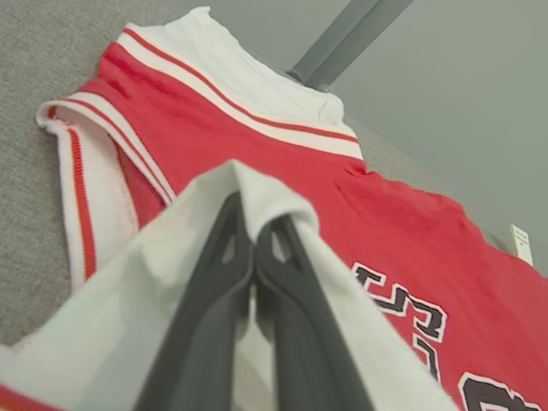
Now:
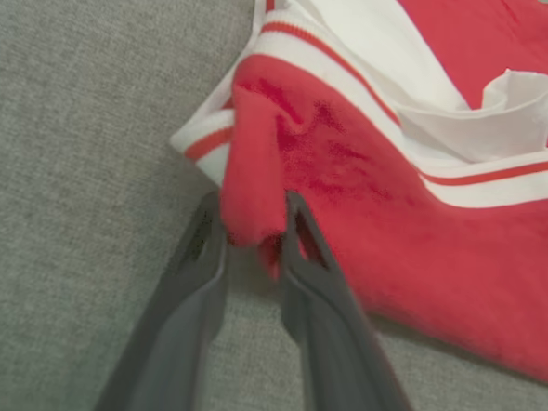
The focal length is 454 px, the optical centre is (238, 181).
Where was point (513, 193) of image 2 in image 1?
out of view
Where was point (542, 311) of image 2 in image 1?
out of view
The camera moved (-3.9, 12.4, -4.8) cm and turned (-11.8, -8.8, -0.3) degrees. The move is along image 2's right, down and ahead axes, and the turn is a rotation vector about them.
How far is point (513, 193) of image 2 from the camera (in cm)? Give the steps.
Match in image 1: out of view, so can't triangulate
Depth by eye ≈ 16.8 cm
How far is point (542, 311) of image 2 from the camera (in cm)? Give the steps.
Match in image 1: out of view, so can't triangulate
Depth by eye ≈ 17.2 cm
